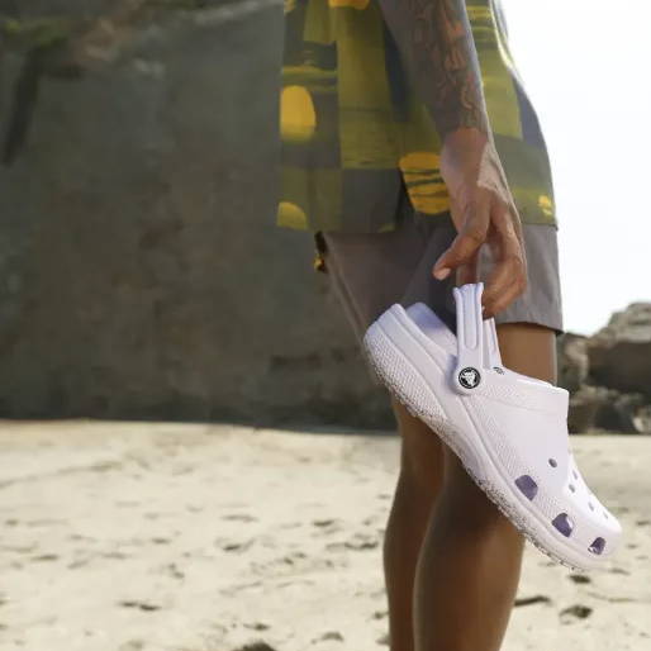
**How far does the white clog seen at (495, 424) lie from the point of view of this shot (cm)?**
128.4 cm

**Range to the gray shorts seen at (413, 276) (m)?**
1.407 m

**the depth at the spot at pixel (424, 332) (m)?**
1.279 m

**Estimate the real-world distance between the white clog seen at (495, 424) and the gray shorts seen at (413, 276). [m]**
0.212 m

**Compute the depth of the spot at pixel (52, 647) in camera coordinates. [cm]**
196.7 cm

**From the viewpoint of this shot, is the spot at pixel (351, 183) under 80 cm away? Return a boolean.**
false

